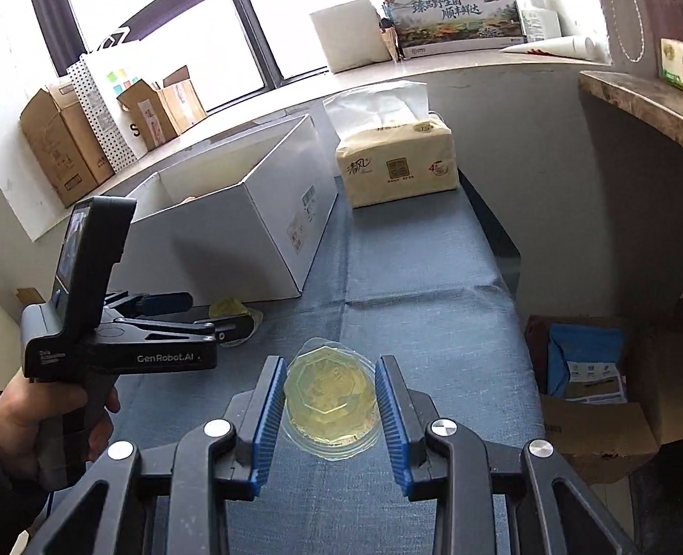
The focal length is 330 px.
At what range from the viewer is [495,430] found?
16.1cm

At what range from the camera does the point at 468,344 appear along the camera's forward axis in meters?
0.211

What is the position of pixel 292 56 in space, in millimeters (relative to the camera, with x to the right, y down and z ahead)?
(-148, -699, 861)

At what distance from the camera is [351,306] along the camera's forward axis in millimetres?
273

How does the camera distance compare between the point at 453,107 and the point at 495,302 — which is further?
the point at 453,107

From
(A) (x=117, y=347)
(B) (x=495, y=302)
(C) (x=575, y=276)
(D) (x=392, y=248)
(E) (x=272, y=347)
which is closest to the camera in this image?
(A) (x=117, y=347)

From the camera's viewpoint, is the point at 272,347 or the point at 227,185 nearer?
the point at 272,347

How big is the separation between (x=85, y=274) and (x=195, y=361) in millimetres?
86

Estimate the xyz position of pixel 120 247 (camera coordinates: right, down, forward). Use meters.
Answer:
(-0.125, -0.017, 0.156)

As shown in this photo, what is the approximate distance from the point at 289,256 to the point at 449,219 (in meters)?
0.168

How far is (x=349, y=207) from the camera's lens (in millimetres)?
407

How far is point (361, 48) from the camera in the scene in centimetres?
66.3

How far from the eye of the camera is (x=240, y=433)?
75 mm

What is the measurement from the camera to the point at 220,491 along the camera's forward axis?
0.192 ft

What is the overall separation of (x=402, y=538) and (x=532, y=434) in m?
0.093

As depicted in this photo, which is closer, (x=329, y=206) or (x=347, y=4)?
(x=329, y=206)

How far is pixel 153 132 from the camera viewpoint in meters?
0.780

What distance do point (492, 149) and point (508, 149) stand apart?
0.028 meters

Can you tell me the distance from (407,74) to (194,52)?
0.868 metres

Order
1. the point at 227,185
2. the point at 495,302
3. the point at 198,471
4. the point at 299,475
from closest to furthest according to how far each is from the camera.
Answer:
1. the point at 198,471
2. the point at 299,475
3. the point at 495,302
4. the point at 227,185

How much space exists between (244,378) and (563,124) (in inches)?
22.07

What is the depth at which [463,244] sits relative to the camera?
290 mm

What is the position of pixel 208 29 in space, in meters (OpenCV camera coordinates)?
(-0.426, -0.821, 0.786)
